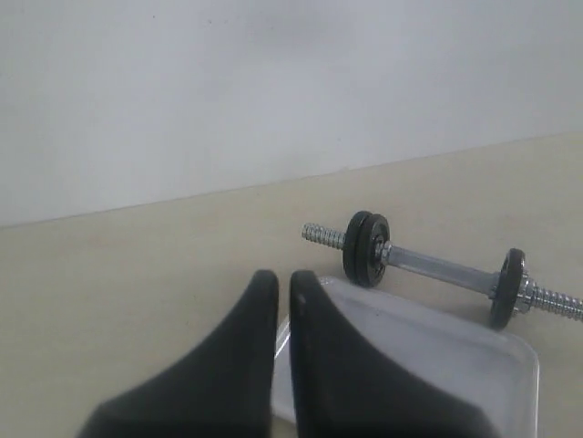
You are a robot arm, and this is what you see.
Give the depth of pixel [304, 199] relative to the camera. 0.758 m.
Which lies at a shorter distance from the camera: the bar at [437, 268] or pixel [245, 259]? The bar at [437, 268].
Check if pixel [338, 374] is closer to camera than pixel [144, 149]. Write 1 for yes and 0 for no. 1
